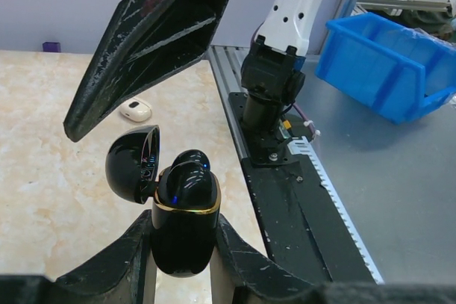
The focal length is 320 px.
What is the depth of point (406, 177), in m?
0.516
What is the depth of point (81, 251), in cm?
37.5
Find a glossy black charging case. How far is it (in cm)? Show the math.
Location: (183, 239)
Edge pixels: (133, 129), (210, 258)
Size in the image = √((210 − 133)² + (258 − 129)²) = 150 px
Physical size ≈ 5.0 cm
Depth = focal length × physical size / size in the image = 320 × 5.0 / 150 = 10.7 cm
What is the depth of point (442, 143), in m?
0.589
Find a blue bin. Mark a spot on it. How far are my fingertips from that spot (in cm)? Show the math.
Where the fingertips would meet: at (182, 221), depth ≈ 14.9 cm
Blue bin: at (394, 63), depth ≈ 56.8 cm
Forward = object depth − fingertip depth = 56.8 − 14.9 = 41.9 cm
Right of the fingertips ≈ 37.8 cm
Down from the fingertips ≈ -22.5 cm
Total distance = √(forward² + right² + down²) = √(41.9² + 37.8² + (-22.5)²) = 60.8 cm
